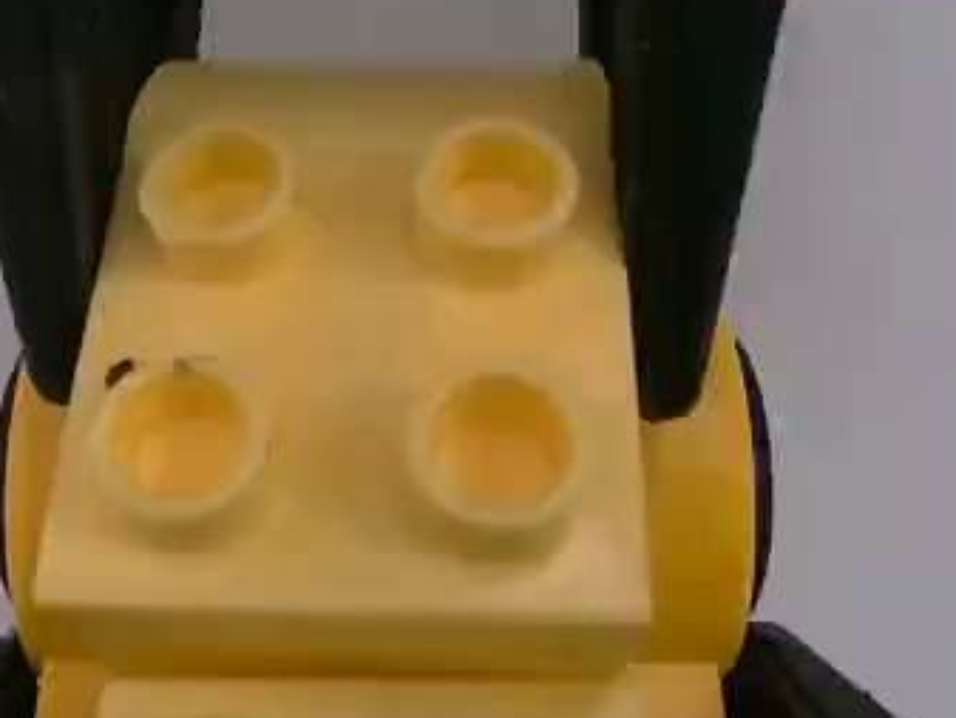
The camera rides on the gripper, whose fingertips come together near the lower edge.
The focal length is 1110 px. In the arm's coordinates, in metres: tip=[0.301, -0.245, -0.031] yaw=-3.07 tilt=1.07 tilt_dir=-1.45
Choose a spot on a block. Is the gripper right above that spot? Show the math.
Block: pixel (350, 452)
Going straight down, the gripper lands at: (384, 693)
Gap right in the image: about 0.002 m
Gap up in the image: about 0.002 m
Image right, in the arm's axes = (cos(yaw), sin(yaw)) = (cos(-3.07), sin(-3.07)) = (-0.997, -0.072)
Image up, in the arm's axes = (-sin(yaw), cos(yaw)) = (0.072, -0.997)
Move = gap right * image right + gap up * image up = 0.002 * (-0.997, -0.072) + 0.002 * (0.072, -0.997) = (-0.002, -0.002) m
New position = tip + move = (0.301, -0.245) + (-0.002, -0.002) = (0.299, -0.247) m
Length of the move = sqrt((-0.002)^2 + (-0.002)^2) = 0.003 m
Lined up (within 0.02 m)? 0.003 < 0.02, so yes
